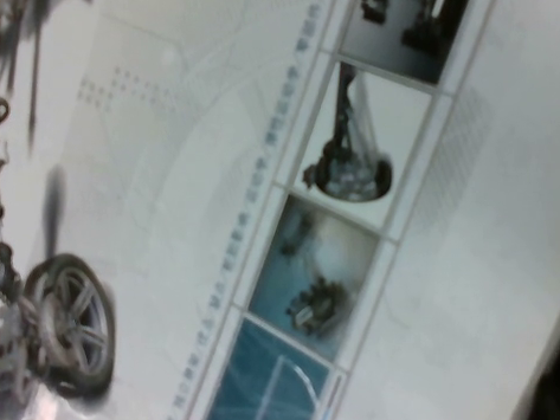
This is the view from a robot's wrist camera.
How far is the surface at [192, 343] to the surface at [449, 49]? In cm, please.
=> Roughly 7.7 cm in a straight line.
As seen in the photo, which lies farther from the camera: the surface at [192, 343] or the surface at [449, 360]?
=> The surface at [192, 343] is further away.
What's the range from the camera to the surface at [444, 99]? In cm, please.
=> Roughly 12.5 cm from the viewpoint.
Quick one: the surface at [443, 381] or the surface at [102, 351], which is farther out from the camera?
=> The surface at [102, 351].
